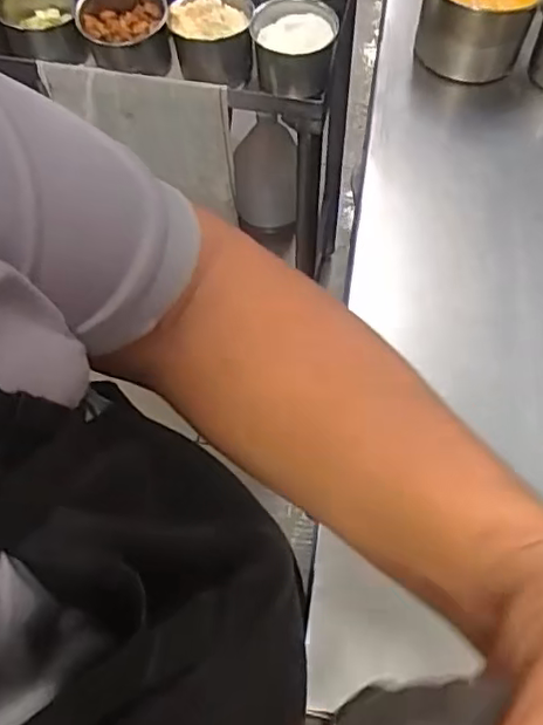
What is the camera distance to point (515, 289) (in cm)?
69.7

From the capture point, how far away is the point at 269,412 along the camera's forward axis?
0.303 meters

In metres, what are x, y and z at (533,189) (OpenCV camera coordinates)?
(0.303, -0.201, 0.760)

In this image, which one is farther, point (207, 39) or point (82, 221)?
point (207, 39)

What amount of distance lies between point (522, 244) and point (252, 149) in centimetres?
81.3

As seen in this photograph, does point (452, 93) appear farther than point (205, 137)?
No

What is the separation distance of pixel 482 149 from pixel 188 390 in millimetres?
636

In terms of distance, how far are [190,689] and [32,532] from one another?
94 mm

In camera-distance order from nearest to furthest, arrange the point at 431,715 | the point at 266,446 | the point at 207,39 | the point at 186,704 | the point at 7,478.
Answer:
the point at 431,715 < the point at 7,478 < the point at 186,704 < the point at 266,446 < the point at 207,39

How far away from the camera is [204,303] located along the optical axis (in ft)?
1.047

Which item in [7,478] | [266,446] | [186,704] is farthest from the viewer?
[266,446]

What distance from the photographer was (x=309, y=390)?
0.937ft

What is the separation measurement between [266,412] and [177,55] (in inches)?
32.79

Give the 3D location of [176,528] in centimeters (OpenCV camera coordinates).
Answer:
(-3.8, 6.6, 27.8)

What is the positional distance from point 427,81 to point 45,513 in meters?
0.820

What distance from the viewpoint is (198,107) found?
37.30 inches

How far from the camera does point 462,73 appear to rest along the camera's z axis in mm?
854

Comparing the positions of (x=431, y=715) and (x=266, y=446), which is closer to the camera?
(x=431, y=715)

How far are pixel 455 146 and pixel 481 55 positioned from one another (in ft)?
0.388

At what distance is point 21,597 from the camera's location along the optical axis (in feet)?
0.752

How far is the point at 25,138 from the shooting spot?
0.829 feet

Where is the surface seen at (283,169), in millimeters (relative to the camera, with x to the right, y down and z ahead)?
(27, -407, 1397)

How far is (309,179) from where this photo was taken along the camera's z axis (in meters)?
1.066
